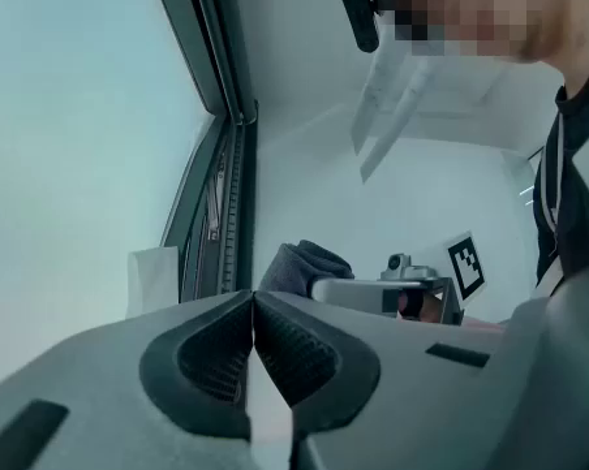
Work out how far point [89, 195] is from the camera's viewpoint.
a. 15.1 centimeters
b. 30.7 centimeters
a.
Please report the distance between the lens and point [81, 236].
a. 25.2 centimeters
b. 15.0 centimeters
b.
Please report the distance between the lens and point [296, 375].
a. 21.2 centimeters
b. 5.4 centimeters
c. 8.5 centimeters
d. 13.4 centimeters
c.
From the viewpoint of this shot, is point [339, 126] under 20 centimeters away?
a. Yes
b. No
b.
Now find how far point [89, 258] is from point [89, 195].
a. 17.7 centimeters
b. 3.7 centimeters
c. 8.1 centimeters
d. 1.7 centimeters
c.
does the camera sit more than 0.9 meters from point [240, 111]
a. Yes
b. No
b.
